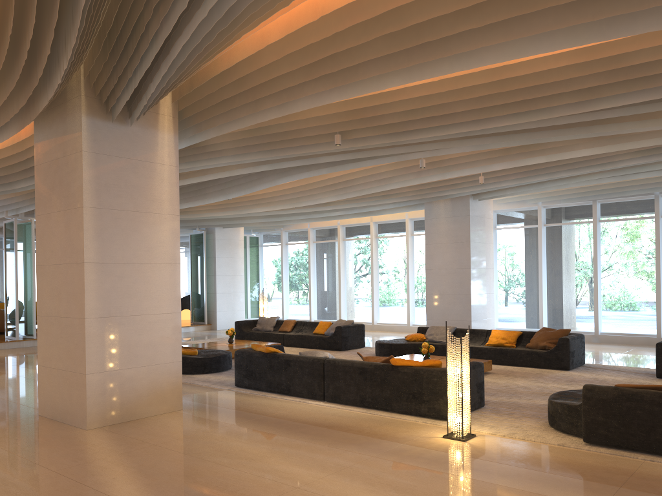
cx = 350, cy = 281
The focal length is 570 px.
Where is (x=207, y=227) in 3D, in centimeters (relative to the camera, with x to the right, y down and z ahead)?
(-486, -182, 1949)

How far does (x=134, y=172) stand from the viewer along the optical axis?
6882mm

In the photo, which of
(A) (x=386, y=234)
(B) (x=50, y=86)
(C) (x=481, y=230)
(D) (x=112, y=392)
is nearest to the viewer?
(B) (x=50, y=86)

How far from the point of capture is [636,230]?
45.0ft

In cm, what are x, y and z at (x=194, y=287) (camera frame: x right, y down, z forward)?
(-547, 21, 2010)

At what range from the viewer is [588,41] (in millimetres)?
4602

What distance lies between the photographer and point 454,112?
7.01 metres

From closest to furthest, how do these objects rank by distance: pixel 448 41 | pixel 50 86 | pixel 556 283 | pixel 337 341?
pixel 448 41 → pixel 50 86 → pixel 337 341 → pixel 556 283

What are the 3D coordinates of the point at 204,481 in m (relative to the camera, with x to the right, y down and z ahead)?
(-1.20, 1.64, 4.70)

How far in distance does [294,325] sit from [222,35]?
34.4 feet

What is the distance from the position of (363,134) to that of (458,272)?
667cm

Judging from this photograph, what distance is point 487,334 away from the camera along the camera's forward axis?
11.5 m

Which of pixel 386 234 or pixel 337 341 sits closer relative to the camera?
pixel 337 341

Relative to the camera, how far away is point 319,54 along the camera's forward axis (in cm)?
547

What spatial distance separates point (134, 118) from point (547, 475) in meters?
5.71

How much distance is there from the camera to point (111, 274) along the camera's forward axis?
6.65 metres

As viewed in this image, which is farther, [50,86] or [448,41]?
[50,86]

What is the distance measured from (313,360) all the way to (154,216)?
276 cm

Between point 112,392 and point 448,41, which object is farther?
point 112,392

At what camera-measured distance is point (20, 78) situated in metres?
6.30

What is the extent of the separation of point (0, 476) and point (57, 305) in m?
2.43

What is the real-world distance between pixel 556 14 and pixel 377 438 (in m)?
4.18

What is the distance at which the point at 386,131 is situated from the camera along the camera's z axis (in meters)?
7.65
